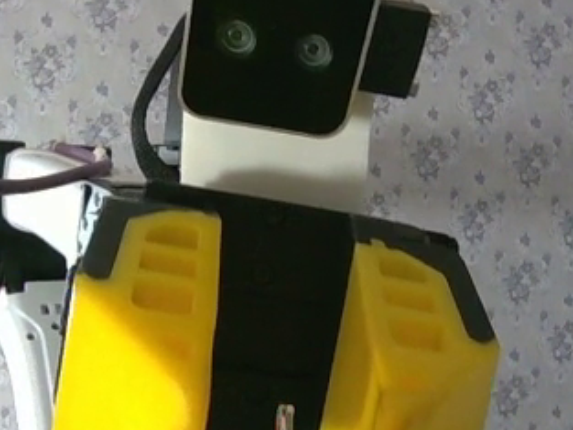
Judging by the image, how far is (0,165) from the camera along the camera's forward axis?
0.519m

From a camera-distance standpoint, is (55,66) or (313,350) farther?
(55,66)

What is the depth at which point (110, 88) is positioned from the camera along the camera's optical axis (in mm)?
729

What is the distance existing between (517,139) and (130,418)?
736 millimetres

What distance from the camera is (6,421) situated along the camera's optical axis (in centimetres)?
74.2

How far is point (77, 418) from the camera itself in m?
0.117

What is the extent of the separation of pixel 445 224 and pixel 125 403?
2.294 ft

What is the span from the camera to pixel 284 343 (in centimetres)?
18.1

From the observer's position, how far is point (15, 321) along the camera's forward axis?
0.492m

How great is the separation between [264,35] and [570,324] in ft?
2.412

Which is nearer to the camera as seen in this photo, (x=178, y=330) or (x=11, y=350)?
(x=178, y=330)

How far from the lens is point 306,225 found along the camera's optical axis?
178 millimetres

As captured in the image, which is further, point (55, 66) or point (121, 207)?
point (55, 66)

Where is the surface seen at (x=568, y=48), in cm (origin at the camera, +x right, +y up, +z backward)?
(30.6, 18.1, -78.4)

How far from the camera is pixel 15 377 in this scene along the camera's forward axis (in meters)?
0.489

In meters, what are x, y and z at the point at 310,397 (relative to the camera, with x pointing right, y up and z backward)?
(0.006, -0.047, -0.182)

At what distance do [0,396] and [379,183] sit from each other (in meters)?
0.460

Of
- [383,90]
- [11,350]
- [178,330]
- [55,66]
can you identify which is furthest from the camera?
[55,66]

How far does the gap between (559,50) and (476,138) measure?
132 mm

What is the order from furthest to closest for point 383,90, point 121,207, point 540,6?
point 540,6, point 383,90, point 121,207

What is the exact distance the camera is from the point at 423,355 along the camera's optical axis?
12.8cm

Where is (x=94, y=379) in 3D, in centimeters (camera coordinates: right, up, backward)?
(-3.1, -2.7, -11.5)

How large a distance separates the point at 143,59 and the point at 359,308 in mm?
634
